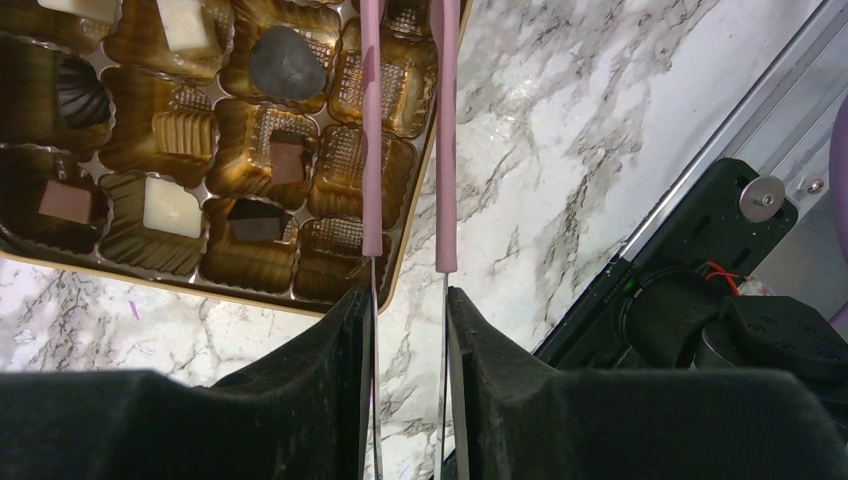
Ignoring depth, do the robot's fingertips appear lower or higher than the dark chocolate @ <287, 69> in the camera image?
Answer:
Lower.
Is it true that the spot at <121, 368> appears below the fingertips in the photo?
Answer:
Yes.
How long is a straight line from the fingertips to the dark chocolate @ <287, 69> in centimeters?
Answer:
~12.5 cm.
